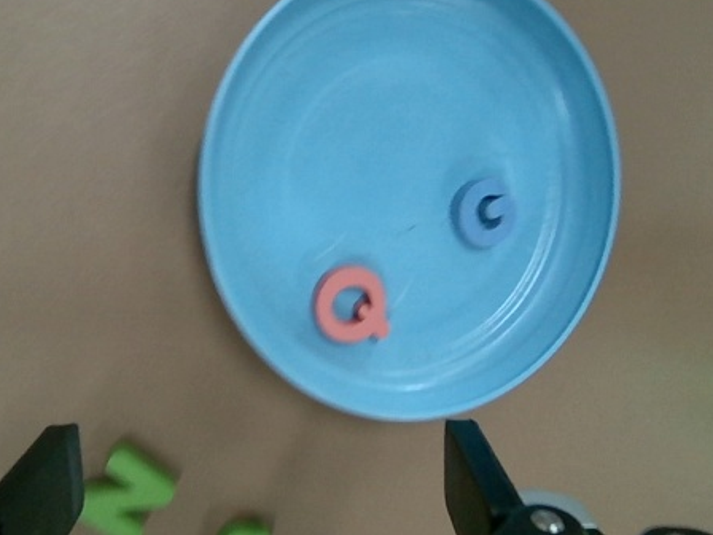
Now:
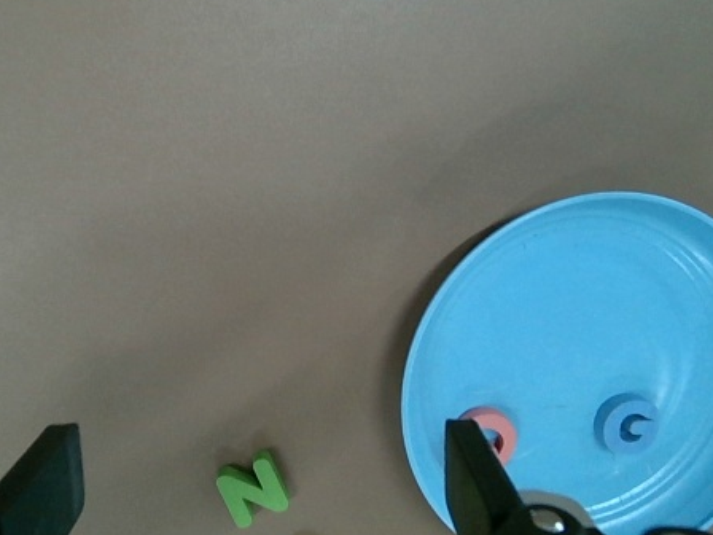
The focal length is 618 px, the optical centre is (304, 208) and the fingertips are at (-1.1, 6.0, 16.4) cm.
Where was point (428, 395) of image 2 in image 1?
[266, 285]
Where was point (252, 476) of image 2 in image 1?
[110, 482]
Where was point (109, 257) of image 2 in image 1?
out of view
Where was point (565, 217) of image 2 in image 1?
[308, 22]
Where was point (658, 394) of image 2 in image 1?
[498, 167]
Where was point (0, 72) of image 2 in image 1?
out of view
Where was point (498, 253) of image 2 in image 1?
[260, 92]
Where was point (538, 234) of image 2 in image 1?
[292, 54]
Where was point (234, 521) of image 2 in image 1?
out of view
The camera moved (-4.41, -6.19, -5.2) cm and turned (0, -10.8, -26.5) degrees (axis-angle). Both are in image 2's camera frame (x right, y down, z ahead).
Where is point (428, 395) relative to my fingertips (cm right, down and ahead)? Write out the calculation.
Same point in image 1: (266, 285)
Lens distortion: small
Without the rotation = (266, 285) rotated by (0, 10.8, 26.5) degrees = (348, 287)
Parallax in y = 287 − 395 = -108 px
Pixels from centre = 287 − 208 = 79 px
Depth = (focal length × move down − pixels from centre × move ahead) ÷ parallax = (618 × (-6.19) − 79 × (-5.2)) ÷ (-108) = (-3825.42 − (-410.8)) ÷ (-108) = -3414.62 ÷ (-108) = 31.6 cm
Right of the camera = (x − centre x) × depth ÷ focal length = (428 − 304) × 31.6 ÷ 618 = 6.3 cm
Down from the camera = (y − centre y) × depth ÷ focal length = (395 − 208) × 31.6 ÷ 618 = 9.6 cm
Offset = (right, down, depth) − fingertips = (6.3, 9.6, 31.6) − (-1.1, 6.0, 16.4) = (7.4, 3.6, 15.2) cm
Would closing now pinch that exact spot? no
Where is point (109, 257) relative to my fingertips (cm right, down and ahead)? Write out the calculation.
Same point in image 1: out of view, so can't triangulate
Depth ≈ 29.6 cm
Right of the camera = (x − centre x) × depth ÷ focal length = (109 − 304) × 29.6 ÷ 618 = -9.3 cm
Down from the camera = (y − centre y) × depth ÷ focal length = (257 − 208) × 29.6 ÷ 618 = 2.3 cm
Offset = (right, down, depth) − fingertips = (-9.3, 2.3, 29.6) − (-1.1, 6.0, 16.4) = (-8.2, -3.7, 13.2) cm
Would closing now pinch that exact spot? no
